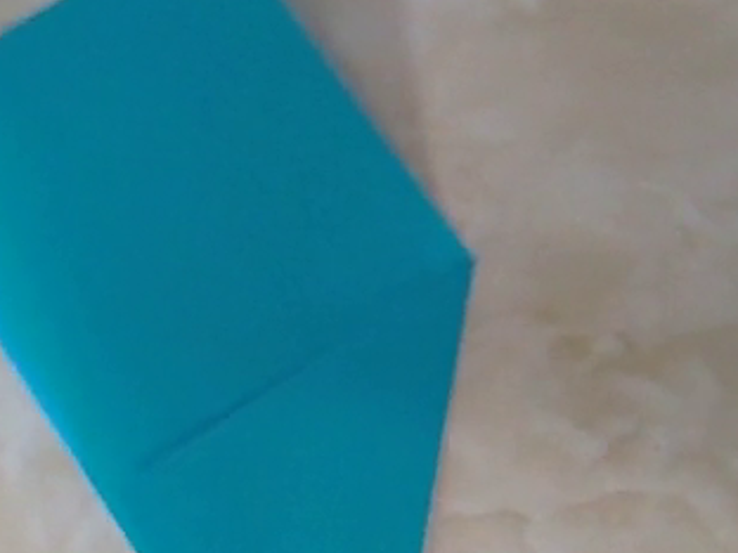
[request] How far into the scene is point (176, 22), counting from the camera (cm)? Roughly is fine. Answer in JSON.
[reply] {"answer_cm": 22}
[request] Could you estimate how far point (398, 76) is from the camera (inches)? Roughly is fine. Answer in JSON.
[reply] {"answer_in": 9}
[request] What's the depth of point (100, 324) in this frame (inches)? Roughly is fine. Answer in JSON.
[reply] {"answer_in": 8}
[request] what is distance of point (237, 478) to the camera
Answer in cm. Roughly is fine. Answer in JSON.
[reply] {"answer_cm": 20}
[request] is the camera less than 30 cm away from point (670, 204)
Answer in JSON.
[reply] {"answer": true}
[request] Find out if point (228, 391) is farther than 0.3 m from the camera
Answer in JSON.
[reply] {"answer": false}
